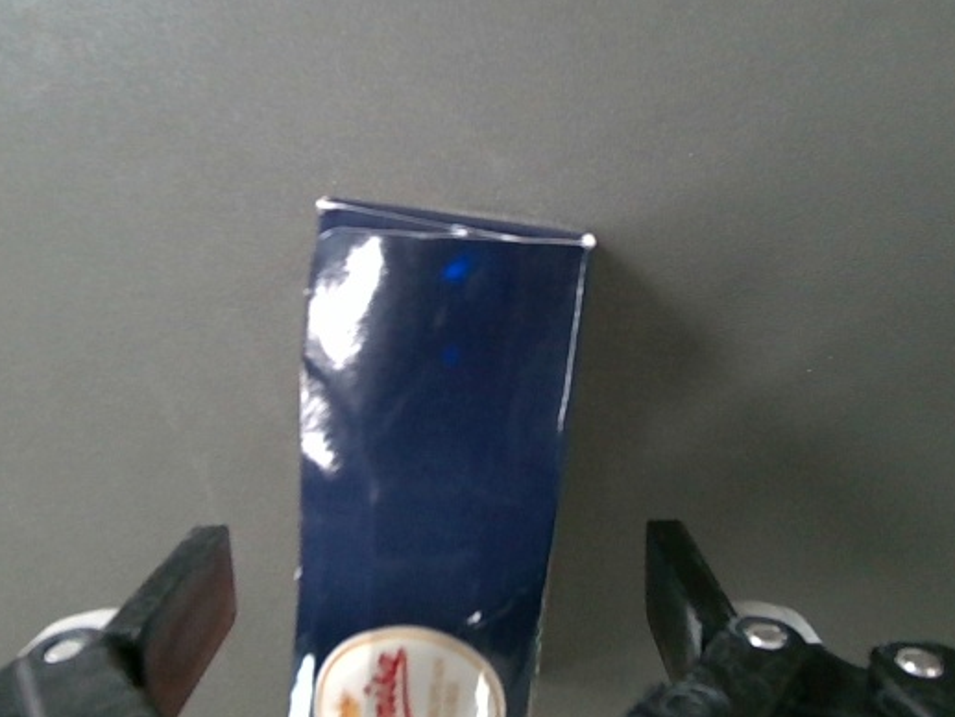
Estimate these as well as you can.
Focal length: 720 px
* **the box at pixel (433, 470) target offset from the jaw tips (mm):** 2 to the right; 25 up; 28 back
